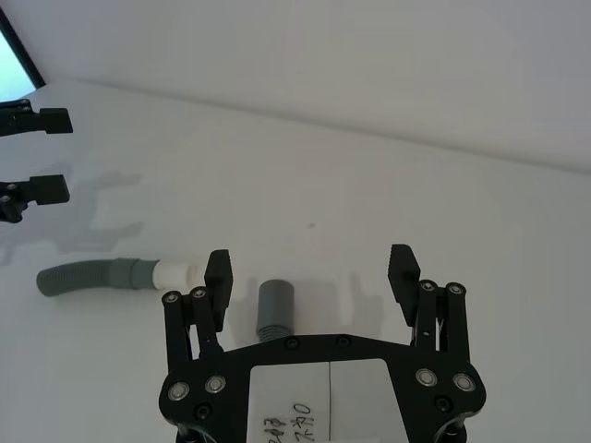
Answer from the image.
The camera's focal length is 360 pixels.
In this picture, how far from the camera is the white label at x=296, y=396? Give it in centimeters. 10.1 cm
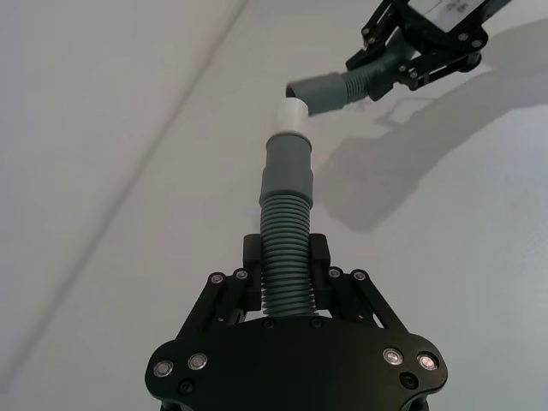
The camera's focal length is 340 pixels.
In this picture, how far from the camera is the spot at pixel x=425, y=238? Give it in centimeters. 27.2 cm
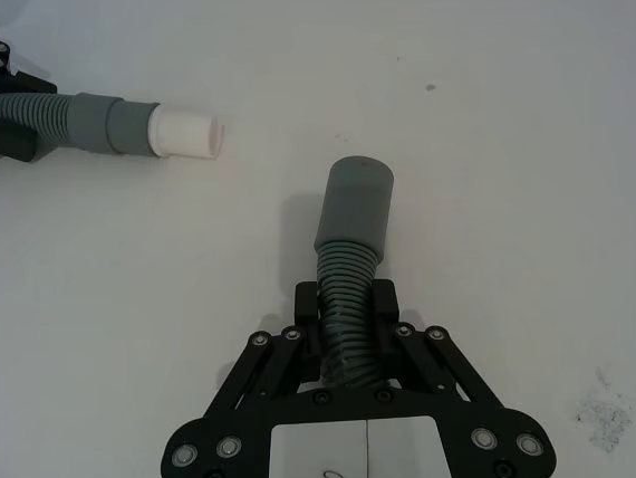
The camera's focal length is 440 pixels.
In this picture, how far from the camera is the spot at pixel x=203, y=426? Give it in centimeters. 11.1 cm
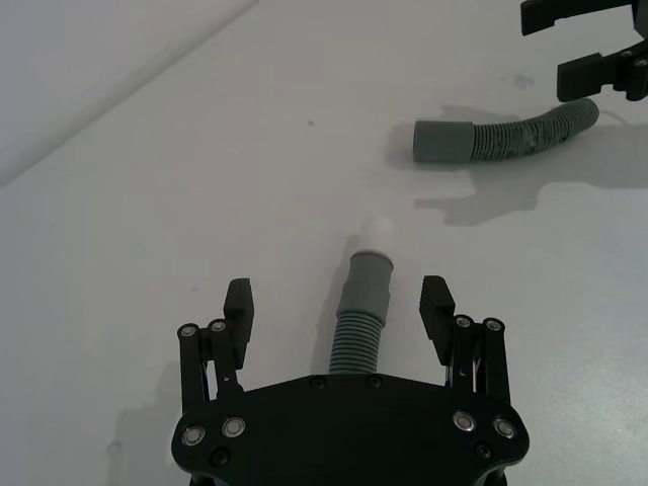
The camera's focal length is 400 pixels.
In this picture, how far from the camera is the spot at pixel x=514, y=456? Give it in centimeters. 9.6 cm
